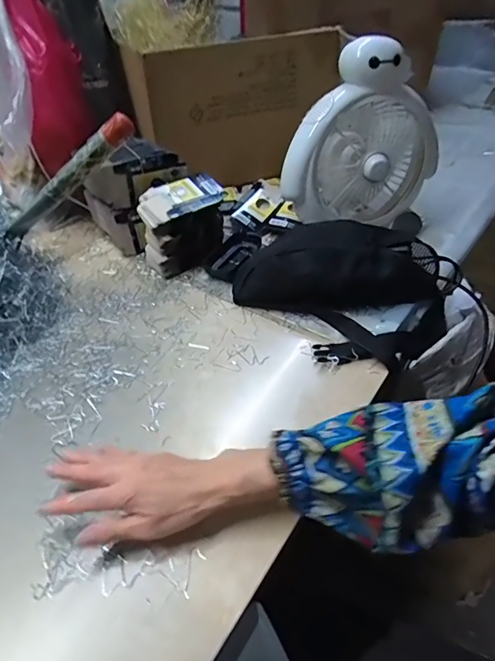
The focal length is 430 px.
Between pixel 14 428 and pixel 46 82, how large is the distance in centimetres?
48.7

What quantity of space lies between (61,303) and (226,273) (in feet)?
0.812

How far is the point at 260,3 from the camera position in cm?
112.6

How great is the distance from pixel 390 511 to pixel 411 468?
3.7 centimetres

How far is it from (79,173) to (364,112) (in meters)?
0.434

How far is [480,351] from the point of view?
612 mm

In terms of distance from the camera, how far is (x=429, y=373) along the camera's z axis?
58.3cm

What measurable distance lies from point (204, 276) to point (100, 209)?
224 millimetres

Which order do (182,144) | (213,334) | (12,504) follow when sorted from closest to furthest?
1. (12,504)
2. (213,334)
3. (182,144)

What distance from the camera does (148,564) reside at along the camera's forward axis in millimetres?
381

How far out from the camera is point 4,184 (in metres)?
0.812

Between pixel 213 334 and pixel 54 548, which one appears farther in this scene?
pixel 213 334

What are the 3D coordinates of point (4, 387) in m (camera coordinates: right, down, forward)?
(-0.293, 0.069, 0.526)

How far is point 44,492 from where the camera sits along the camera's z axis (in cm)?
43.6

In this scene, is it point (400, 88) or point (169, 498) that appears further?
point (400, 88)

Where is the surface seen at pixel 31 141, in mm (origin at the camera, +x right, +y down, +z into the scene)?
(-327, -285, 657)

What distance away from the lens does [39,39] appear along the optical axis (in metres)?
0.596

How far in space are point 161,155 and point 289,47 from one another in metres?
0.303

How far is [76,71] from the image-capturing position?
2.111 feet

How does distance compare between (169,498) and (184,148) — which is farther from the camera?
(184,148)

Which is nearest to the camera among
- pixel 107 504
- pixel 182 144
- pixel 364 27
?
pixel 107 504

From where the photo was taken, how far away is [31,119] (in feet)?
2.094

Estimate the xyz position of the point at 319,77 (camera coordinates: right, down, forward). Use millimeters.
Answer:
(136, -476, 820)
